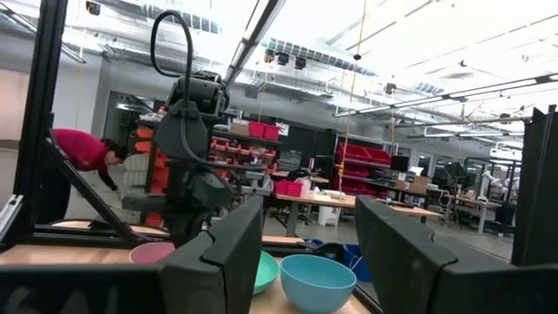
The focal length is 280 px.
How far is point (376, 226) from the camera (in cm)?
8.6
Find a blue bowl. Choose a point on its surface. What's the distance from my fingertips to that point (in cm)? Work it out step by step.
Where the fingertips would meet: at (307, 206), depth ≈ 10.9 cm
Blue bowl: at (312, 297), depth ≈ 49.0 cm
Ahead = object depth − fingertip depth = 49.0 − 10.9 = 38.1 cm
Right of the fingertips ≈ 4.7 cm
Down from the fingertips ≈ 22.5 cm
Total distance = √(ahead² + right² + down²) = √(38.1² + 4.7² + 22.5²) = 44.5 cm
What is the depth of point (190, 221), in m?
0.409
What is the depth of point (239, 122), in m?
2.330
